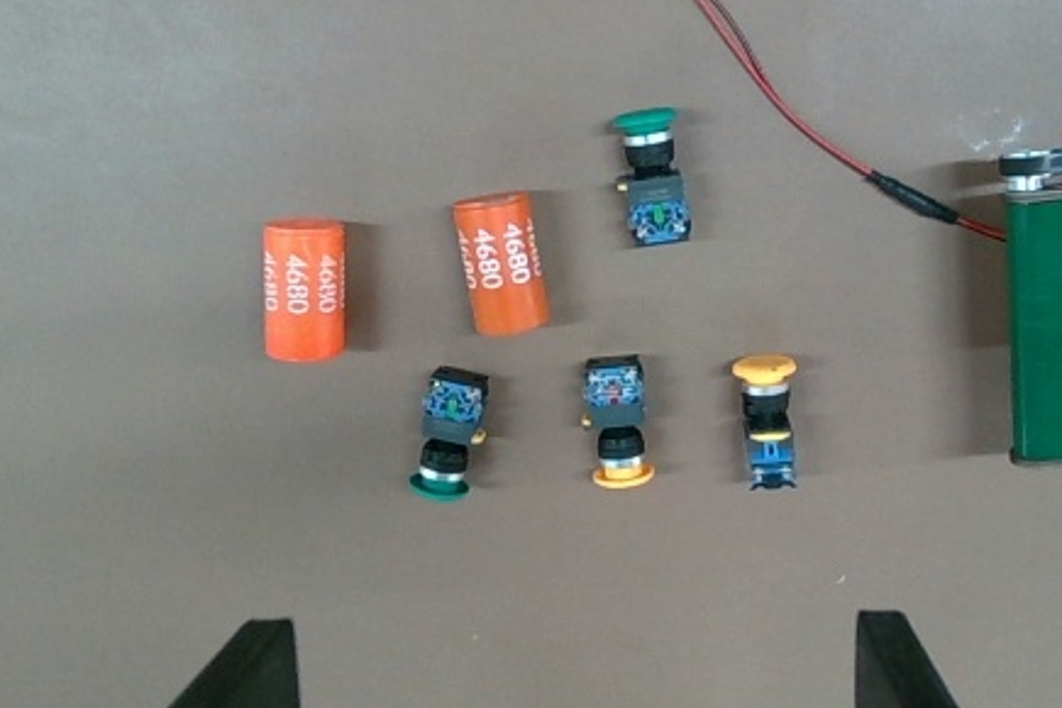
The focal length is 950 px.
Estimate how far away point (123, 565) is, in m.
0.636
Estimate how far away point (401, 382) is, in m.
0.609
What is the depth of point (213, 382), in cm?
61.0
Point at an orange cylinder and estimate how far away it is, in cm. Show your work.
Pixel: (496, 233)
Edge pixels: (489, 195), (514, 332)
Span in the image = √((514 − 489)² + (332 − 195)²) = 139 px
True span ≈ 8.2 cm
Distance from the camera = focal length × true span ÷ span in the image = 950 × 8.2 ÷ 139 = 56.0 cm
